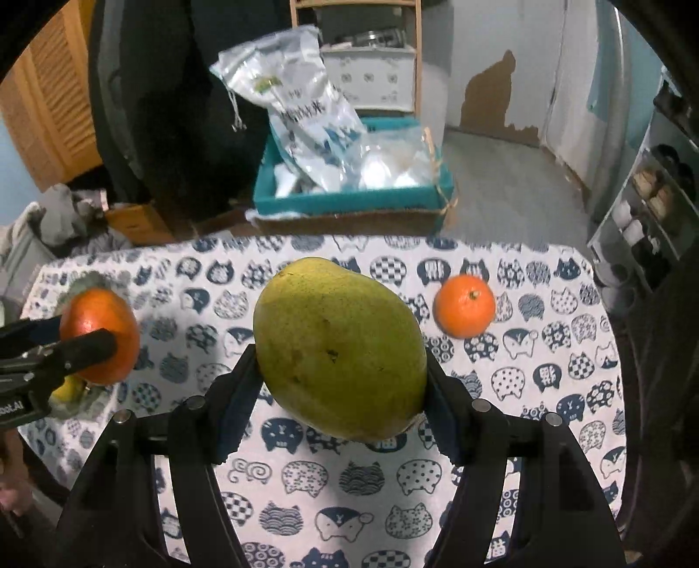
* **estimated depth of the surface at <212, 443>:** 0.061 m
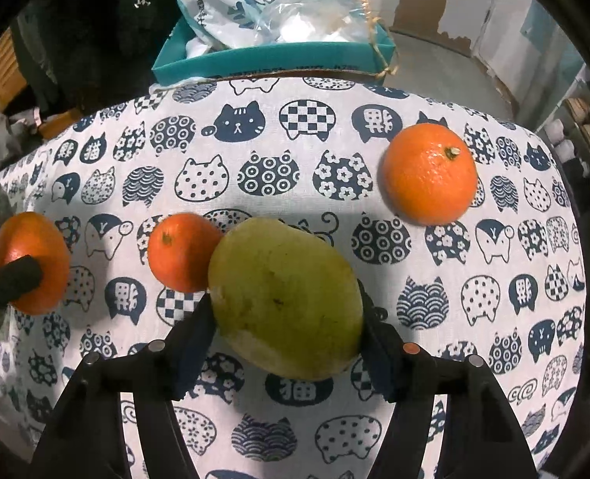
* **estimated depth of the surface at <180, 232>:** 0.108 m
